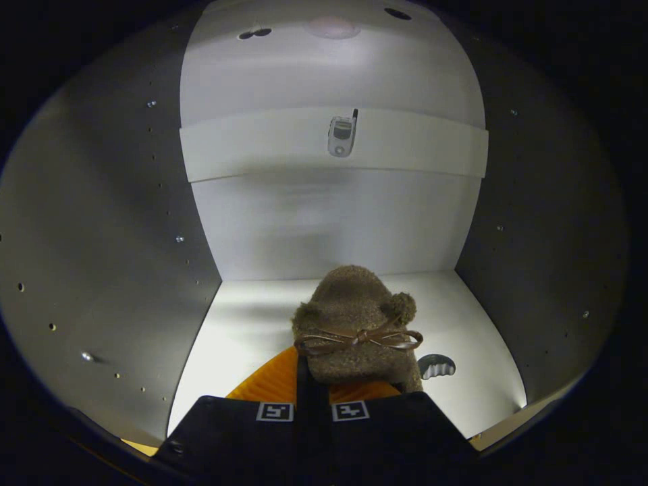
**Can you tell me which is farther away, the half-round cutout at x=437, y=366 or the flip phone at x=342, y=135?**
The flip phone.

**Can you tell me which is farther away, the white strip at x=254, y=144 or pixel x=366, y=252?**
Pixel x=366, y=252.

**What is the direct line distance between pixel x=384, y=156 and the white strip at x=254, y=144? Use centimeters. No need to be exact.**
13 cm.

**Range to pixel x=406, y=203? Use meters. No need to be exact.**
0.23 m.

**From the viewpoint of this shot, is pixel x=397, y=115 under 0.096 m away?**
No.

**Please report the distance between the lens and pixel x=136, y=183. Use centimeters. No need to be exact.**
12 cm.

